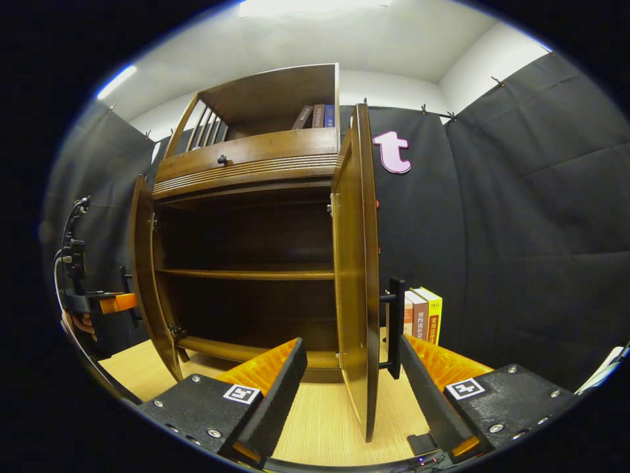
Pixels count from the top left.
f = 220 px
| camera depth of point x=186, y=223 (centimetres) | 72.8 |
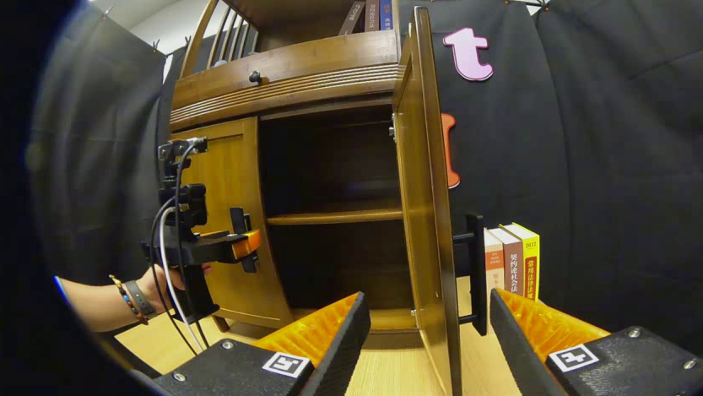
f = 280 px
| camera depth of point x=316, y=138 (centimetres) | 84.4 |
